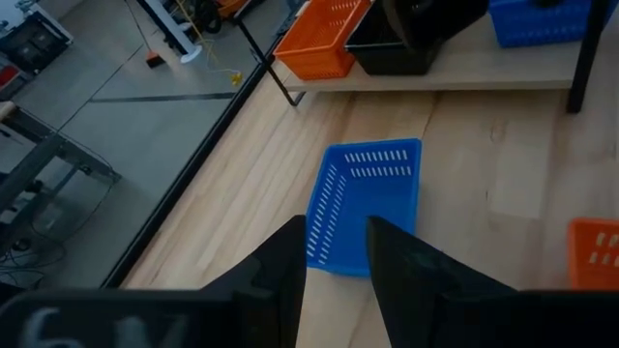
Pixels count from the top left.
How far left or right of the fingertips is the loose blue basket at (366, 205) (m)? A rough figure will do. 0.06 m to the right
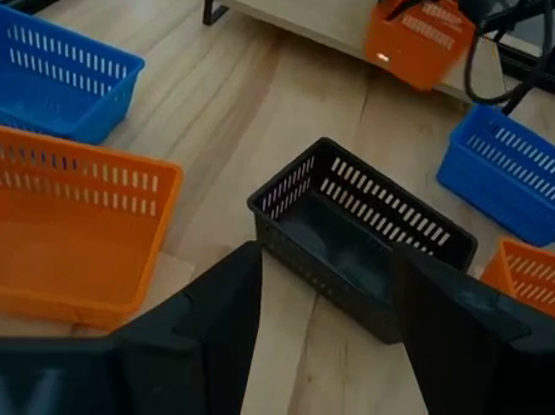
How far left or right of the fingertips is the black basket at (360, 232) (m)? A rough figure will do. 0.05 m to the right
